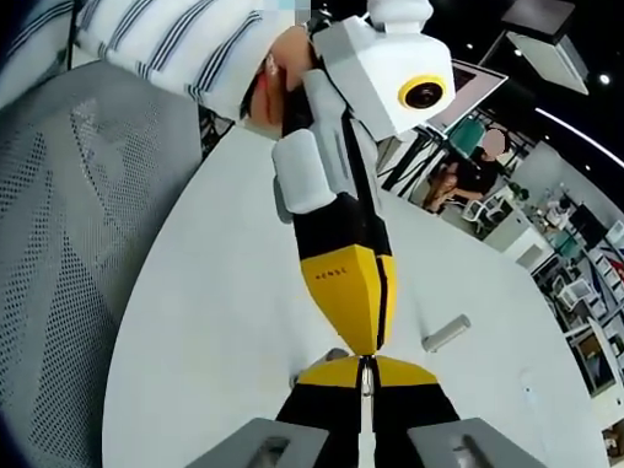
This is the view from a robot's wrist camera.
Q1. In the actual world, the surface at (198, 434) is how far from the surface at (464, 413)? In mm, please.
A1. Around 289 mm.

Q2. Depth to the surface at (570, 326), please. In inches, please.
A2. 94.9 in, roughly.

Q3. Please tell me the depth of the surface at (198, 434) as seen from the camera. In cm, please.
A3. It's roughly 12.8 cm from the lens.

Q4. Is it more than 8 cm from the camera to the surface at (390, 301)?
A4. yes

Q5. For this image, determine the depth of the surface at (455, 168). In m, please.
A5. I'd estimate 1.954 m.

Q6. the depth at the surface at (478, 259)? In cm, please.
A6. 57.4 cm.

